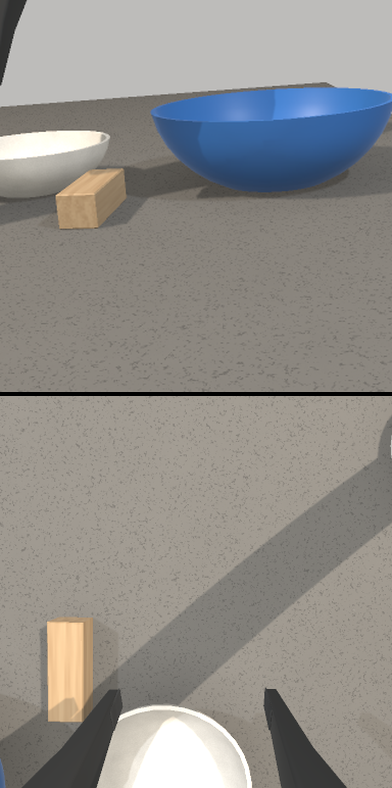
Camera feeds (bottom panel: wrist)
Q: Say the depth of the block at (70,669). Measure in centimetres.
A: ~22.7 centimetres
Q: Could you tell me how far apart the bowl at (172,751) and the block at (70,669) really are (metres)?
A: ~0.106 metres
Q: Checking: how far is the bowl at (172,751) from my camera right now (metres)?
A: ~0.253 metres
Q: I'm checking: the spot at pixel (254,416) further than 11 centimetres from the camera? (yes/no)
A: yes
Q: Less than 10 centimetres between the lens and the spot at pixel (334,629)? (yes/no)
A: no
